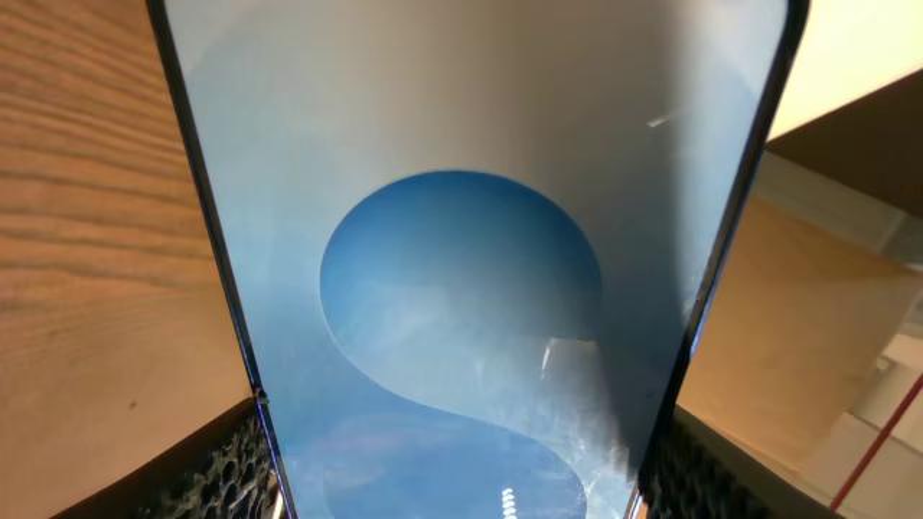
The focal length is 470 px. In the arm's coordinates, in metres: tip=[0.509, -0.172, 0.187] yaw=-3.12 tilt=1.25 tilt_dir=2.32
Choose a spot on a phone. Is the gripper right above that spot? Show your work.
Phone: at (472, 159)
Going straight down, the gripper lands at: (460, 425)
Offset right in the picture ≈ 0.032 m
Offset up in the picture ≈ 0.044 m
Picture right, in the arm's axes = (cos(yaw), sin(yaw)) = (cos(-3.12), sin(-3.12)) = (-1.000, -0.022)
Picture up, in the arm's axes = (-sin(yaw), cos(yaw)) = (0.022, -1.000)
Move = offset right * picture right + offset up * picture up = 0.032 * (-1.000, -0.022) + 0.044 * (0.022, -1.000) = (-0.031, -0.045) m
Target = tip + move = (0.509, -0.172) + (-0.031, -0.045) = (0.478, -0.217) m
Length of the move = sqrt((-0.031)^2 + (-0.045)^2) = 0.055 m
Lined up (within 0.02 m)? 0.055 >= 0.02, so no
